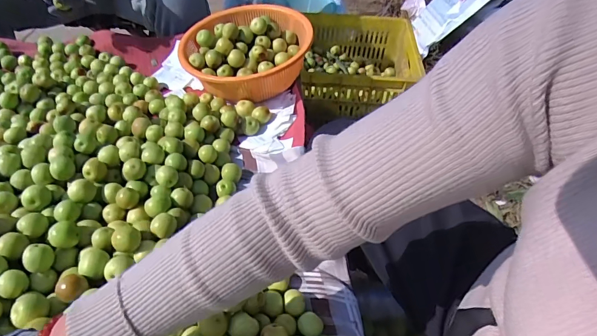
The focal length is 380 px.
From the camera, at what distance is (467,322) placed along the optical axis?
1.242ft

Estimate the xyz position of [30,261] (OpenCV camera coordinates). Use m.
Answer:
(-0.319, 0.111, 0.434)

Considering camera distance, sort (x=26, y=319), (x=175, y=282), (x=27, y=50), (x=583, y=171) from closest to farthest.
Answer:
(x=583, y=171), (x=175, y=282), (x=26, y=319), (x=27, y=50)

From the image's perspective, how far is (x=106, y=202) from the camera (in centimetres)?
53.6

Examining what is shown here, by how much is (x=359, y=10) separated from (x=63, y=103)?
5.477ft

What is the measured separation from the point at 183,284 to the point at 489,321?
0.273m

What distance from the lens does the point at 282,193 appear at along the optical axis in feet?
0.929

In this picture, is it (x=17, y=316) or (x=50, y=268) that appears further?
(x=50, y=268)

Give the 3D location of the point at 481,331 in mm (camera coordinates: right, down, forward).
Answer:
(168, 151, 361)

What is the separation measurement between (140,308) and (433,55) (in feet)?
5.009

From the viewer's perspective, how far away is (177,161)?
0.569 m

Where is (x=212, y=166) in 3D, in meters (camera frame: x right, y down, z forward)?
(-0.140, -0.003, 0.604)

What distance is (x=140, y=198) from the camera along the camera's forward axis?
552 millimetres

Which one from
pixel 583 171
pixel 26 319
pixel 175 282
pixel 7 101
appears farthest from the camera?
pixel 7 101

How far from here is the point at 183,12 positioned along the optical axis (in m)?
0.985

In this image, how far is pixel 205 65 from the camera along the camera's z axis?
2.482 feet

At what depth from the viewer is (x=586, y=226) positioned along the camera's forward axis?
18.4 centimetres

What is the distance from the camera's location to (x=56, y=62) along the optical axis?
2.741 ft

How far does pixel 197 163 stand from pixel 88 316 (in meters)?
0.326

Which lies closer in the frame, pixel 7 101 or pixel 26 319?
pixel 26 319

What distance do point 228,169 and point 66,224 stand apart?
0.787 ft

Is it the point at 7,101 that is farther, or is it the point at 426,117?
the point at 7,101

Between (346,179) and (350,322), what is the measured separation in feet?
0.936
